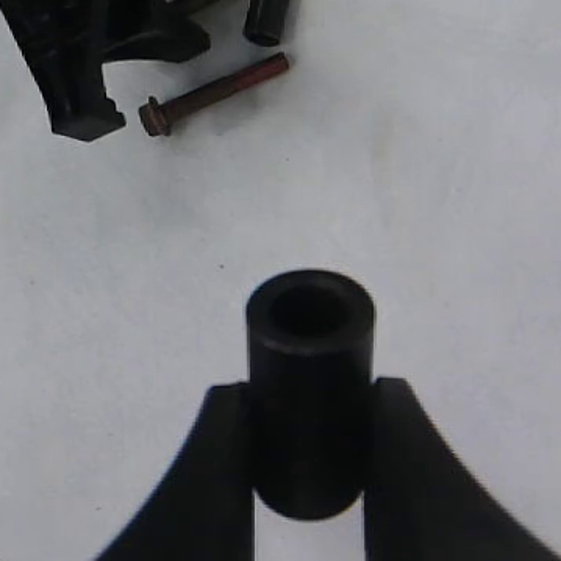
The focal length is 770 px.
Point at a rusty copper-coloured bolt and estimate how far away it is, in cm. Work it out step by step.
Pixel: (158, 117)
Edges: (143, 122), (277, 76)
Span in pixels = √((277 - 143)² + (122 - 76)²) = 142 px
Actual span ≈ 6.7 cm
Distance from the camera = focal length × actual span / span in pixels = 770 × 6.7 / 142 = 36.3 cm
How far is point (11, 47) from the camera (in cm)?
39.7
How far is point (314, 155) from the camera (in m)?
0.36
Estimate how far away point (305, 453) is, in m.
0.11
